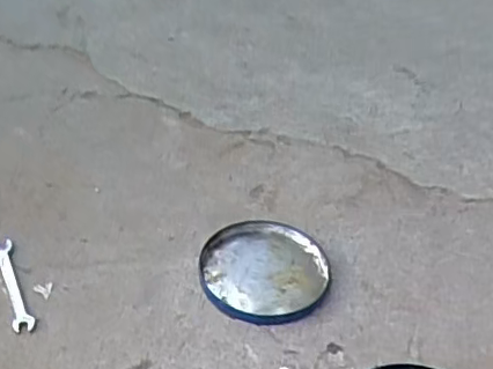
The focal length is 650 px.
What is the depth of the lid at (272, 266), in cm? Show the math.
Opposite edges: (198, 270), (331, 270)
Actual span ≈ 13.0 cm
Apparent span = 331 - 198 = 133 px
Depth = focal length * actual span / apparent span = 650 * 13.0 / 133 = 63.5 cm
